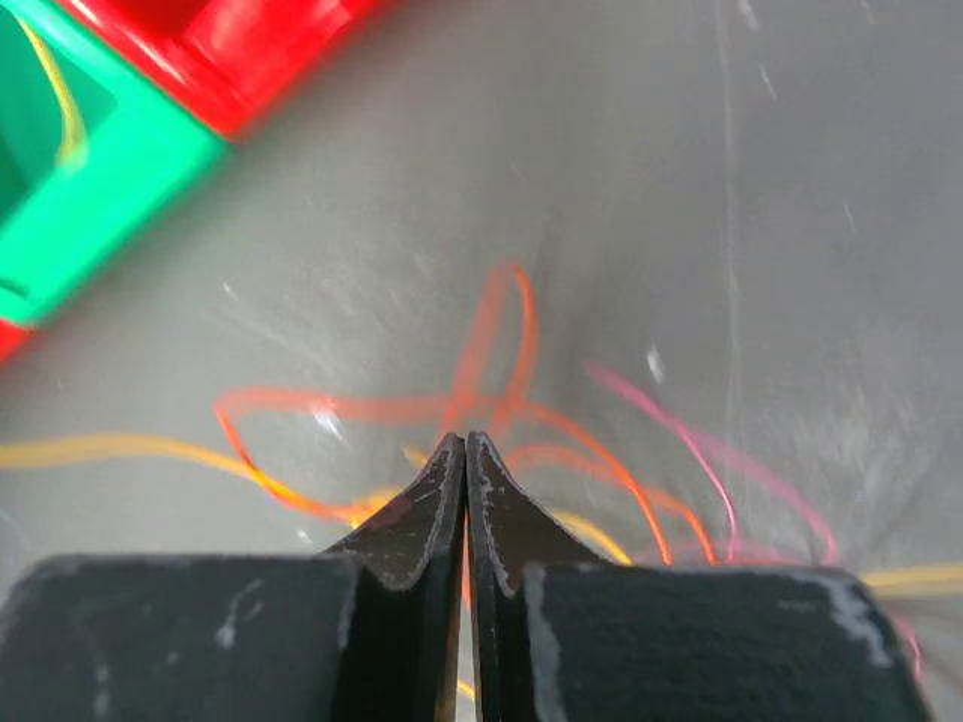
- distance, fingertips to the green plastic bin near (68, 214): 0.167 metres
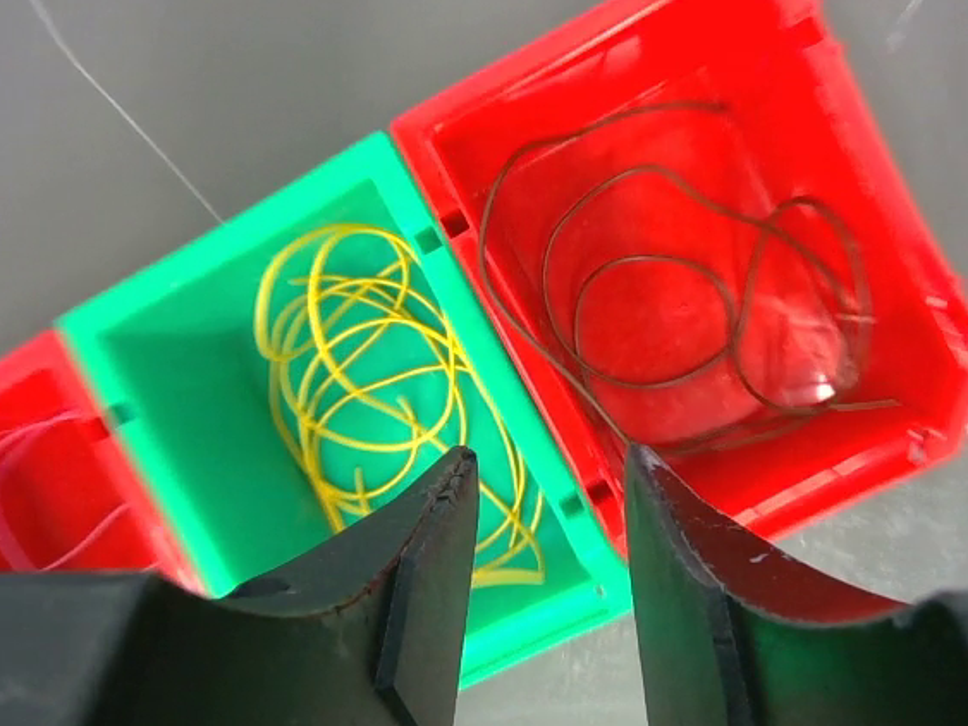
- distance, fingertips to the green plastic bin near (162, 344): 0.160 metres
